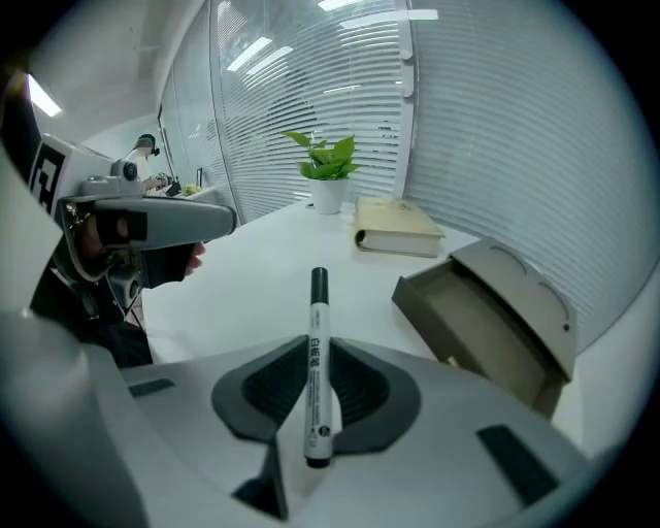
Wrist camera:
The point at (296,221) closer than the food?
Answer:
I don't see the food anywhere in the frame.
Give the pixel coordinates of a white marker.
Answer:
(318,372)
